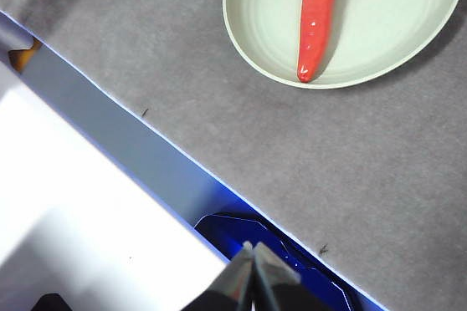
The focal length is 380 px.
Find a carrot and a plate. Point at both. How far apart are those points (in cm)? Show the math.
Carrot: at (316, 26), depth: about 31.7 cm
Plate: at (373, 26), depth: about 32.3 cm
Offset across the image: about 5.0 cm
Depth offset = 32.3 - 31.7 = 0.6 cm
Distance = sqrt(offset across the image^2 + depth offset^2) = sqrt(5.0^2 + 0.6^2) = 5.0 cm
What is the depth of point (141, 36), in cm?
39.7
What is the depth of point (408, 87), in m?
0.308
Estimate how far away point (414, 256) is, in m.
0.281
